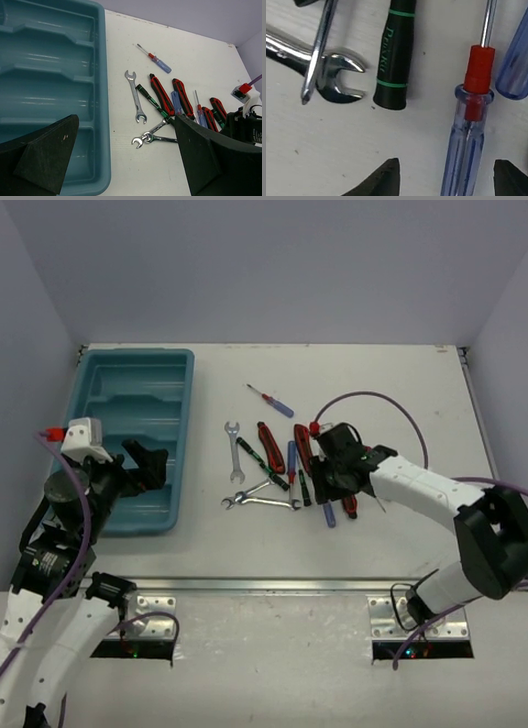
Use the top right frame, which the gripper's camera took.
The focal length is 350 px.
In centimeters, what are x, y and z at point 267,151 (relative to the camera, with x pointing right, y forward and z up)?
(-7.8, 22.4, -3.2)

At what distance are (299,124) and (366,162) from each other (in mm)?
44

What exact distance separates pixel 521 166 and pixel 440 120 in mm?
54

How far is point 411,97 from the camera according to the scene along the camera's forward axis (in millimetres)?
193

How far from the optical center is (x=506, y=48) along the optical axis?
0.173 meters

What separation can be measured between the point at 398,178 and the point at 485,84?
0.203 ft

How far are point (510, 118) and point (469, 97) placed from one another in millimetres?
31

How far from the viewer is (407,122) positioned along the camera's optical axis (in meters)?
0.198

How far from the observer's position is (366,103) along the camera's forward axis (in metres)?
0.199

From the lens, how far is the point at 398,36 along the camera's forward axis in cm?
17.0

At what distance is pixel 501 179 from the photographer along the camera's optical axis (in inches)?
4.82

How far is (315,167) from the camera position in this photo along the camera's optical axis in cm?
22.1

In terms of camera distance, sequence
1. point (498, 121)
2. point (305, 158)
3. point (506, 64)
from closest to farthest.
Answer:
point (506, 64), point (498, 121), point (305, 158)

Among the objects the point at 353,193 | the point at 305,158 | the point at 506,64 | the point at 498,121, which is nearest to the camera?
the point at 353,193

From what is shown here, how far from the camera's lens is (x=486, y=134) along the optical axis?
0.191 metres

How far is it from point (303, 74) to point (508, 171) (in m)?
0.125

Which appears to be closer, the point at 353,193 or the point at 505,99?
the point at 353,193

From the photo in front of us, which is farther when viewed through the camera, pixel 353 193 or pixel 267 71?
pixel 267 71

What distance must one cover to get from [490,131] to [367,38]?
0.083 metres

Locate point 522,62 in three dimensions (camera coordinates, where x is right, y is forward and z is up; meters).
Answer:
(0.059, 0.160, 0.017)

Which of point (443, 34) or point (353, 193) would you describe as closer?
point (353, 193)

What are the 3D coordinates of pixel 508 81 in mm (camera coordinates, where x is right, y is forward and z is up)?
(54, 165, 8)

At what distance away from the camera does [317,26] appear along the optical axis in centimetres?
19.0
